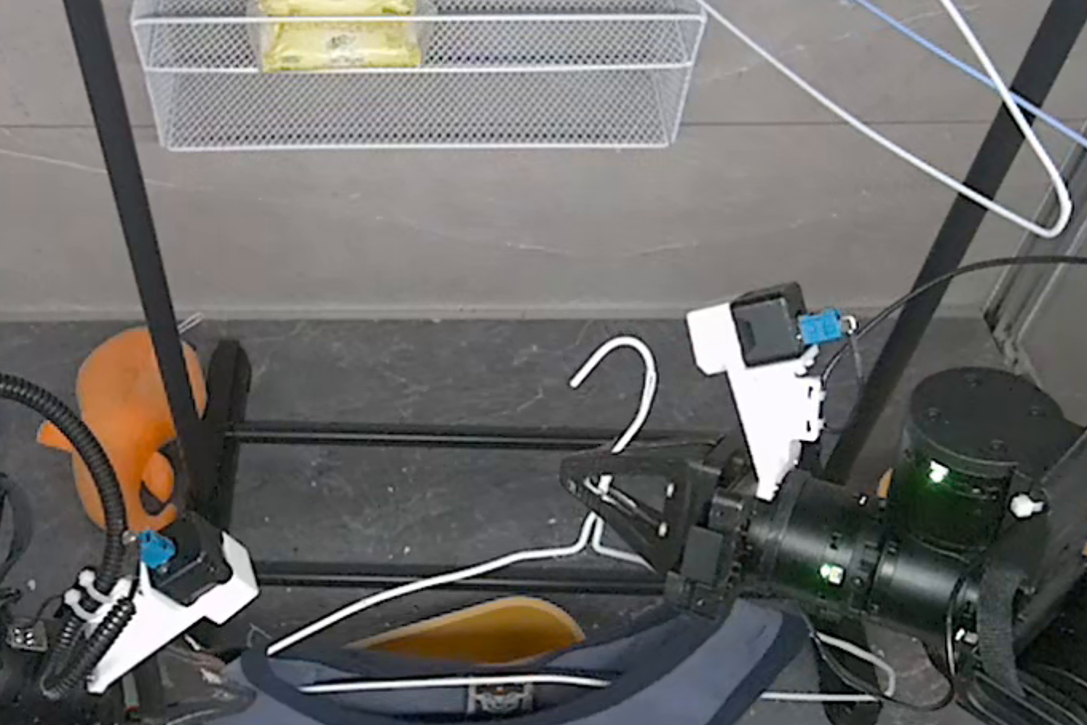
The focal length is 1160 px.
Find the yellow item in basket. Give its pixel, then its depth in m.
(318, 15), 0.887 m
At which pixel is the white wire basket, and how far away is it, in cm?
(307, 40), 87.9 cm
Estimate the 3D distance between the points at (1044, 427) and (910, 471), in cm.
5.1
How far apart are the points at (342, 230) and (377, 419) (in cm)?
19.7
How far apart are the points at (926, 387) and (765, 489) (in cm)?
8.9
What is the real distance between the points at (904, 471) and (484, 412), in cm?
69.7
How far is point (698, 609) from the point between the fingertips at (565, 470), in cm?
10.5
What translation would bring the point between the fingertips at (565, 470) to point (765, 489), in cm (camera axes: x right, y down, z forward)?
8.2, 0.6, -6.7
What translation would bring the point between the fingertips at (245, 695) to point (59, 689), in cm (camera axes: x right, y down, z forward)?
-7.6, -2.5, -9.1
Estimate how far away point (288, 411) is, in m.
1.165
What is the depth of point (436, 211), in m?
1.165
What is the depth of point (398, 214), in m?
1.177
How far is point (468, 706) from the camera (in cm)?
71.9
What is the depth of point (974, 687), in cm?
47.4
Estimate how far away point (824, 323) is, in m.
0.512
